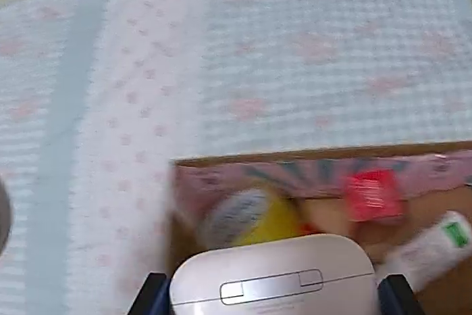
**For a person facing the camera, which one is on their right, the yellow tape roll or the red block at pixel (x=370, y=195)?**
the yellow tape roll

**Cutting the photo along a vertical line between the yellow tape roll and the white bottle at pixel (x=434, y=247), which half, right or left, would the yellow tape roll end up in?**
left

